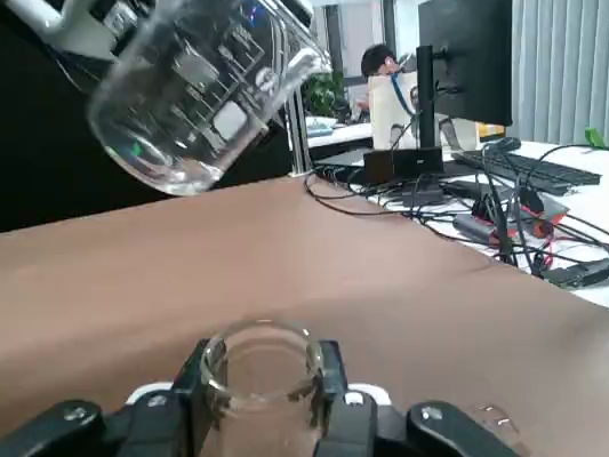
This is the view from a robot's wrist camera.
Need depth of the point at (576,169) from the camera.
98.3 cm.

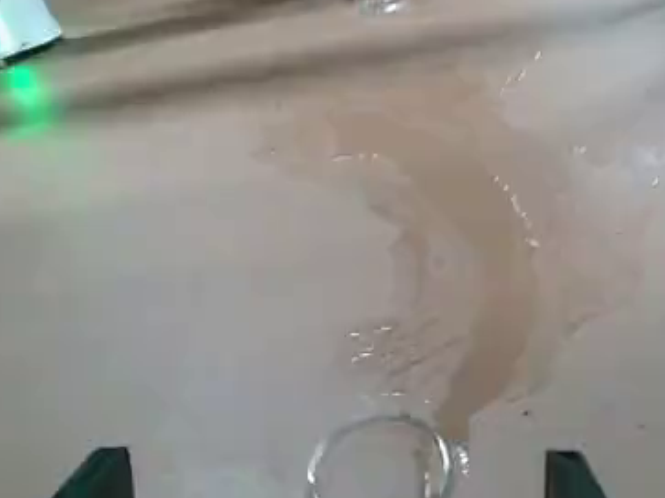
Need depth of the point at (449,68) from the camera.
79.4 cm.

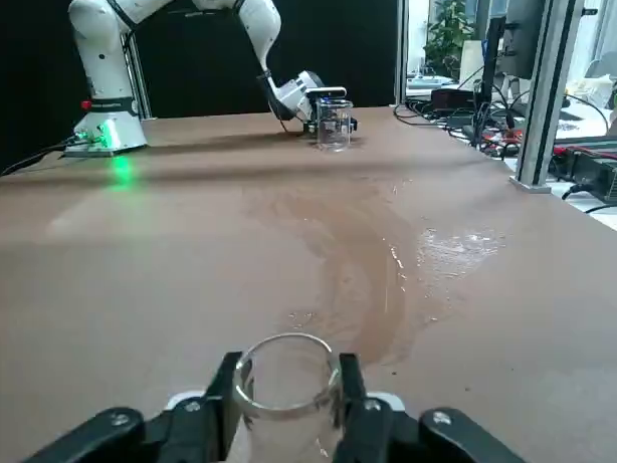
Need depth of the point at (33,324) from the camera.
40.1 cm.

